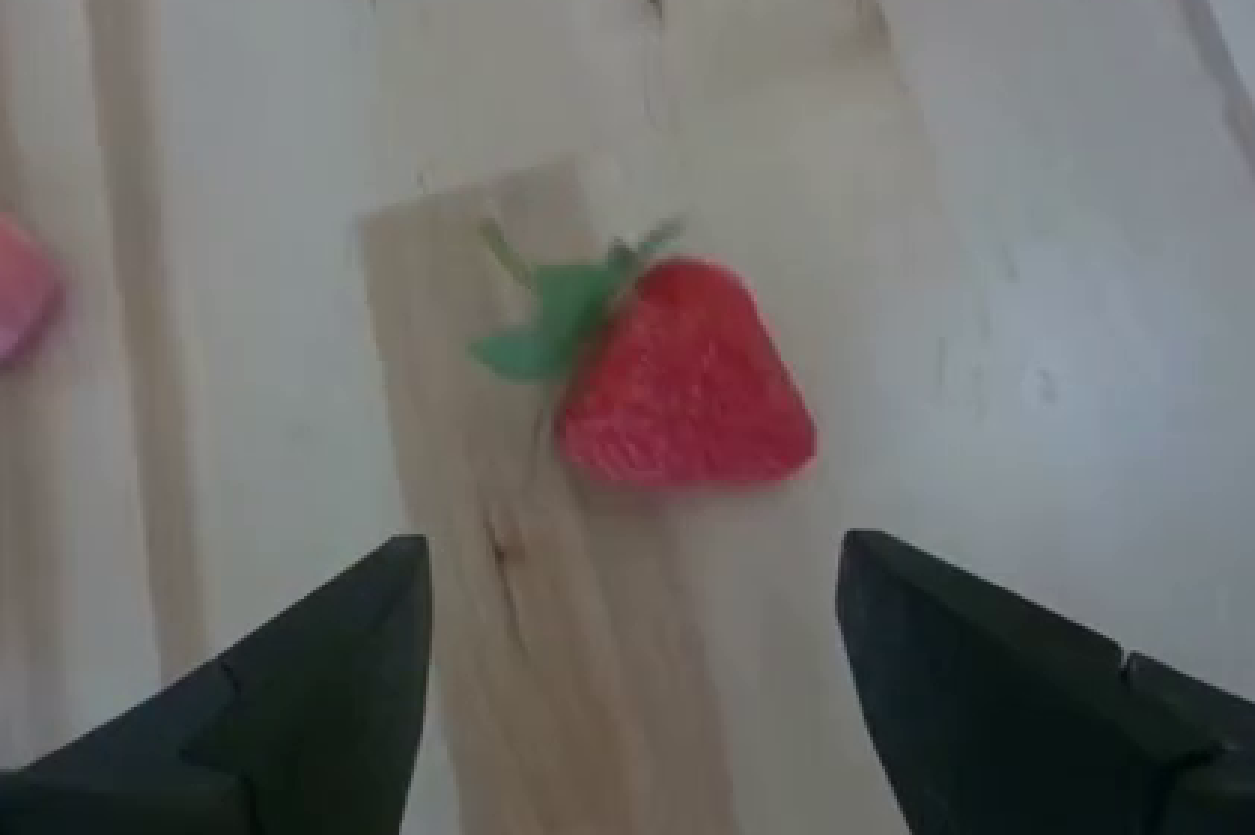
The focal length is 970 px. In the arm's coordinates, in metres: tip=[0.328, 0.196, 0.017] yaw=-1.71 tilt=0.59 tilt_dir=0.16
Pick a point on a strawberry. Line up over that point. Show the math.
Strawberry: pixel (678, 395)
Going straight down, the gripper lands at: (664, 573)
Gap right in the image ≈ 0.004 m
Gap up in the image ≈ 0.021 m
Image right, in the arm's axes = (cos(yaw), sin(yaw)) = (cos(-1.71), sin(-1.71)) = (-0.139, -0.990)
Image up, in the arm's axes = (-sin(yaw), cos(yaw)) = (0.990, -0.139)
Move = gap right * image right + gap up * image up = 0.004 * (-0.139, -0.990) + 0.021 * (0.990, -0.139) = (0.020, -0.007) m
Target = tip + move = (0.328, 0.196) + (0.020, -0.007) = (0.348, 0.189) m
Length of the move = sqrt(0.020^2 + (-0.007)^2) = 0.021 m
Lined up to begin with (within 0.02 m)? 0.021 >= 0.02, so no
